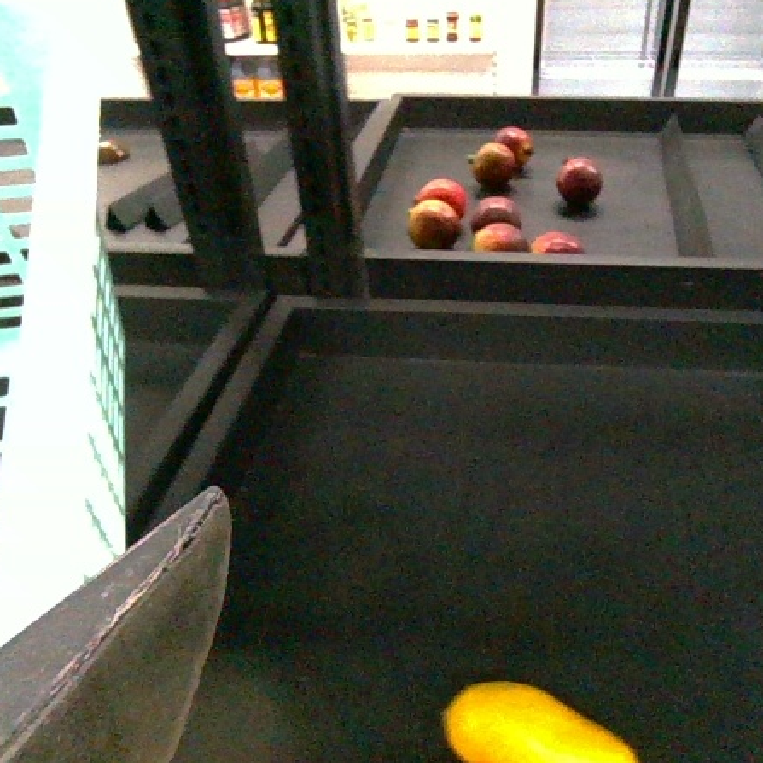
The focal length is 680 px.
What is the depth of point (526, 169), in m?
1.103
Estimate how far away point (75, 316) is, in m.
0.210
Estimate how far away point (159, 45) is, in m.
0.576
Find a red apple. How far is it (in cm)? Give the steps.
Position in the image: (442, 232)
Endpoints: (408, 224), (460, 224)
Span in the image = 460 - 408 = 52 px
Actual span ~ 7.0 cm
Distance from the camera = focal length * actual span / span in the image = 680 * 7.0 / 52 = 91.5 cm
